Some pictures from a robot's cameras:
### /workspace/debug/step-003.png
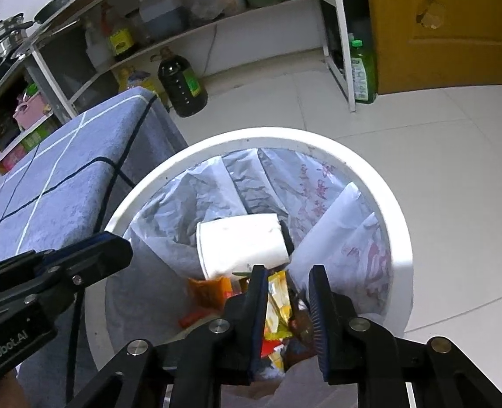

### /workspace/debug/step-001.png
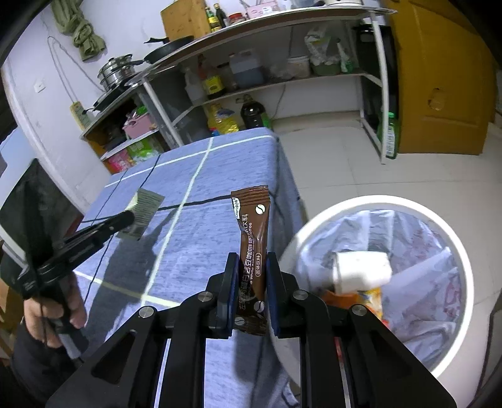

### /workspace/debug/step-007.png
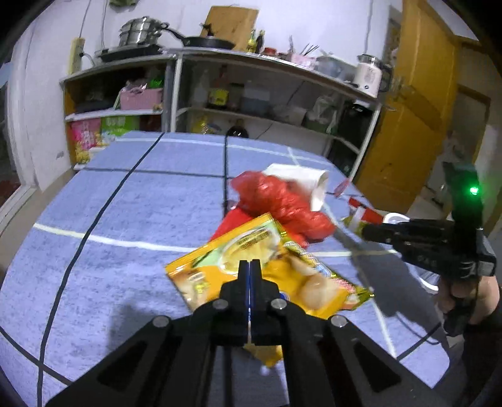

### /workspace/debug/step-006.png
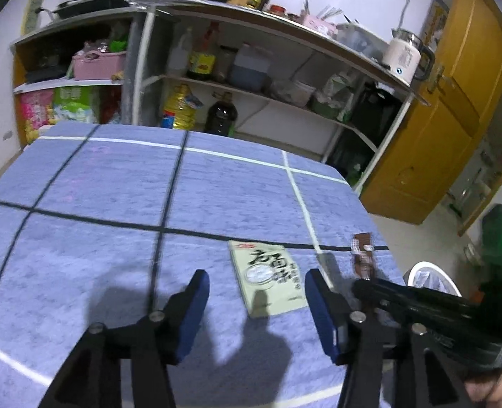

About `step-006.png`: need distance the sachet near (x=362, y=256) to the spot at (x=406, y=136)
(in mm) 1015
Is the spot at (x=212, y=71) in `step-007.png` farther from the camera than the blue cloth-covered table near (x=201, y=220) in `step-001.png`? yes
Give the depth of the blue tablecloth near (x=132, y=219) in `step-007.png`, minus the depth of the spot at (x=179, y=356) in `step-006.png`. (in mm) 136
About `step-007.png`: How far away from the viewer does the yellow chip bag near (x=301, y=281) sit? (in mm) 148
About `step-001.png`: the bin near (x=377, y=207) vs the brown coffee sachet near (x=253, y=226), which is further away bin
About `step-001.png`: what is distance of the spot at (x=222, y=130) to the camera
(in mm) 1119
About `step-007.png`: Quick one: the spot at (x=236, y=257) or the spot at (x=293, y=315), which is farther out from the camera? spot at (x=236, y=257)
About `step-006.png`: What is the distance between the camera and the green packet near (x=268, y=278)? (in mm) 179
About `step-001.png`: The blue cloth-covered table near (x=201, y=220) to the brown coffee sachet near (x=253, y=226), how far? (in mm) 157
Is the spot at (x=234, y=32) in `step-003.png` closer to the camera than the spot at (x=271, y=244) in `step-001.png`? no
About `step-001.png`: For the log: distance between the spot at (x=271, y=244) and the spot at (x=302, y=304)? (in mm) 140
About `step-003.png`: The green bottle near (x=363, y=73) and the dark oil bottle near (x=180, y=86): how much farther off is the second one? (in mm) 312
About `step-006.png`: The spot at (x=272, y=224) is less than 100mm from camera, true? no
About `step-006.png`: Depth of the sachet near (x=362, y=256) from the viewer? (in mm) 172
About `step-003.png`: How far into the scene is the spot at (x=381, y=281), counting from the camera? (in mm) 139
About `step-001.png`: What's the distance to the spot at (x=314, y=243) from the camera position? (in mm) 220
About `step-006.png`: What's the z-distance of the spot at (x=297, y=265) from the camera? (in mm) 209
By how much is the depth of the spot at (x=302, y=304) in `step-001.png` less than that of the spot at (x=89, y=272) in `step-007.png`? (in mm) 60
